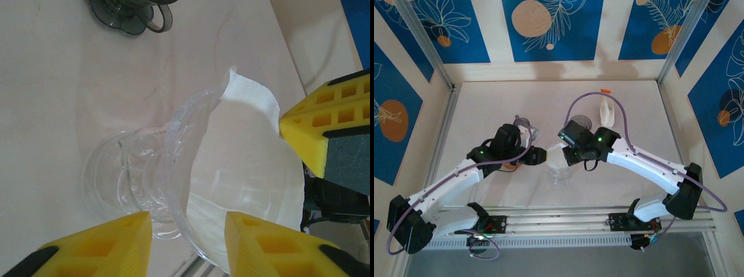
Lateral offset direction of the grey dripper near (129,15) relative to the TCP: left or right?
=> Left
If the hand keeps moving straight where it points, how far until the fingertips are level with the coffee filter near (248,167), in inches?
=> Roughly 2.5 in
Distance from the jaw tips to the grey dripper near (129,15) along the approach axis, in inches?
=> Roughly 10.4 in
